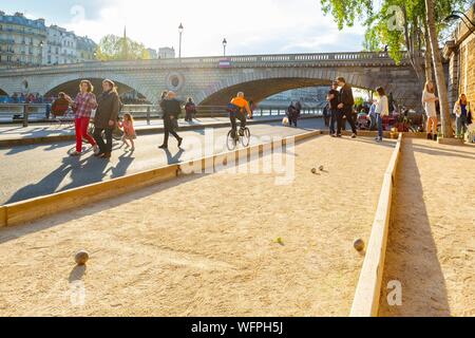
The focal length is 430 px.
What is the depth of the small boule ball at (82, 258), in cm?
304.5
